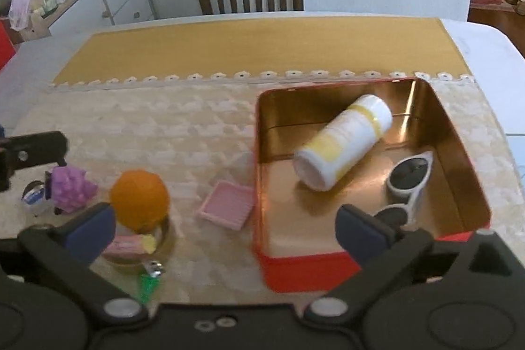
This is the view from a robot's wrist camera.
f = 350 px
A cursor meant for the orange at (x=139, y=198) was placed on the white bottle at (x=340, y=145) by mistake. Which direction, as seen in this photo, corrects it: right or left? Left
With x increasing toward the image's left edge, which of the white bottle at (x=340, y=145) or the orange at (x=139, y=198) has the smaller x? The white bottle
